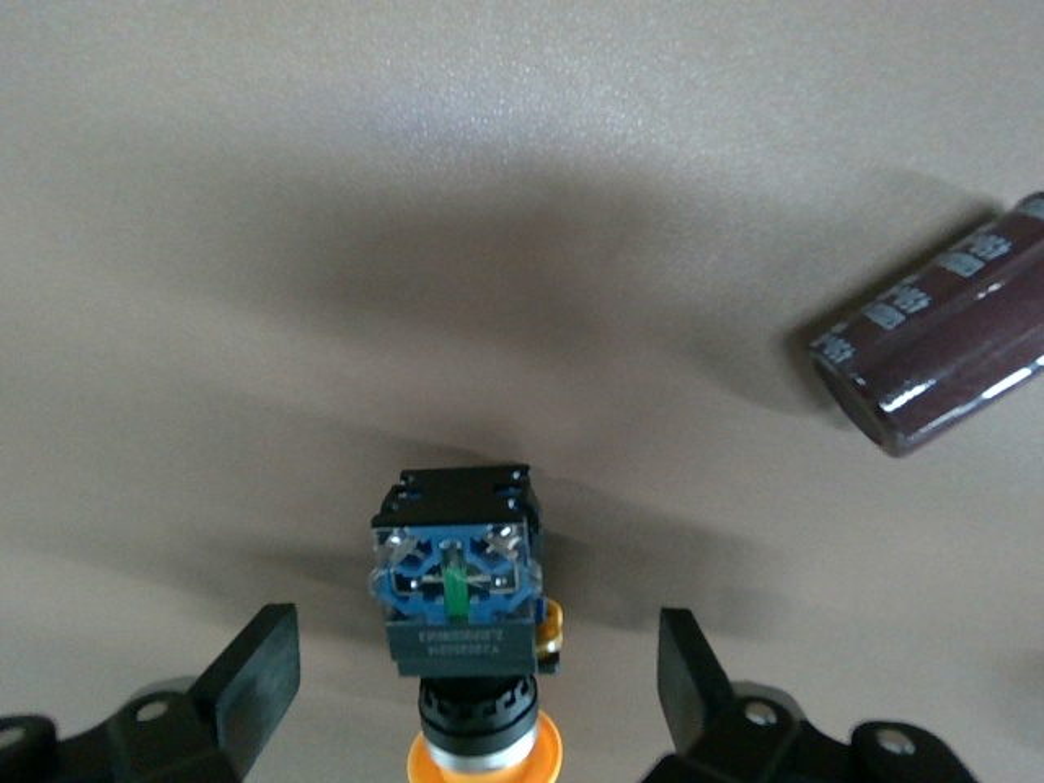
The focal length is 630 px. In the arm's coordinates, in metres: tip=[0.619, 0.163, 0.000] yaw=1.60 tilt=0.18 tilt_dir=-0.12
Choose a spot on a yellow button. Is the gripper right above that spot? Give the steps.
Yellow button: at (472, 654)
Going straight down, the gripper lands at: (484, 623)
Error right in the image ≈ -0.001 m
Error up in the image ≈ 0.010 m (as if seen from straight overhead; perspective puts the point's pixel below the landing spot)
Image right, in the arm's axes = (cos(yaw), sin(yaw)) = (cos(1.60), sin(1.60)) = (-0.029, 1.000)
Image up, in the arm's axes = (-sin(yaw), cos(yaw)) = (-1.000, -0.029)
Move = error right * image right + error up * image up = -0.001 * (-0.029, 1.000) + 0.010 * (-1.000, -0.029) = (-0.010, -0.001) m
New position = tip + move = (0.619, 0.163) + (-0.010, -0.001) = (0.609, 0.162) m
Length of the move = sqrt((-0.010)^2 + (-0.001)^2) = 0.010 m
Lined up (within 0.02 m)? 0.010 < 0.02, so yes
